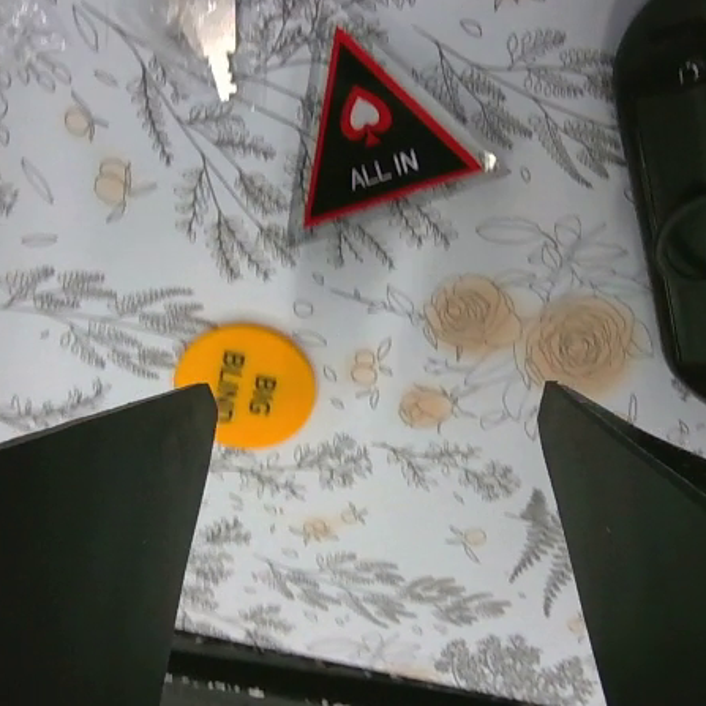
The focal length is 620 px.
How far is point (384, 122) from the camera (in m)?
0.17
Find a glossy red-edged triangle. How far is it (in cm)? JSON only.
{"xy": [384, 152], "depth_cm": 17.9}
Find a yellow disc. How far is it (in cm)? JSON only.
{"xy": [262, 381], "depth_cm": 21.3}
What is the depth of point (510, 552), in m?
0.26
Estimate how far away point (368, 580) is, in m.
0.26
